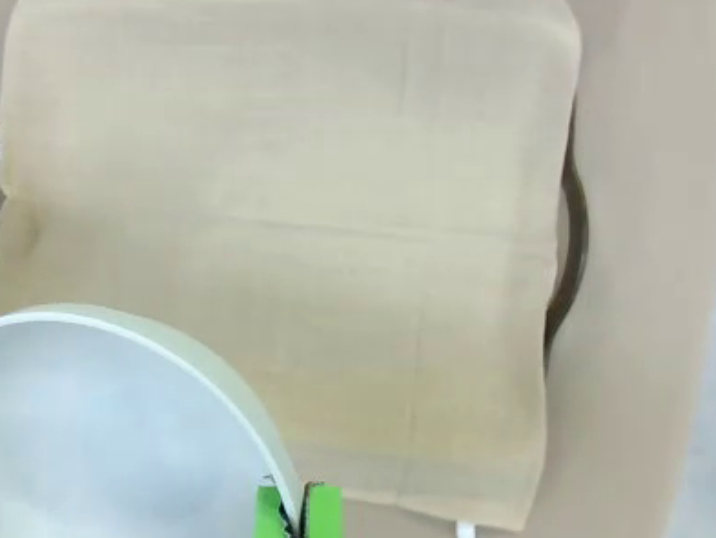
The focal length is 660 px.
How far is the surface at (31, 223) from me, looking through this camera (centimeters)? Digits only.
44.6
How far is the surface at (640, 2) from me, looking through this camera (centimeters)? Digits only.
42.5
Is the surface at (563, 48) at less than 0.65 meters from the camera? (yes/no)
Yes.
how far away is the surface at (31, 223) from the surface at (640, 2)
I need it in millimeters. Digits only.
472
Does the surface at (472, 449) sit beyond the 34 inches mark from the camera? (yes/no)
No.
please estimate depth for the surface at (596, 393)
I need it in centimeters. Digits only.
42.9
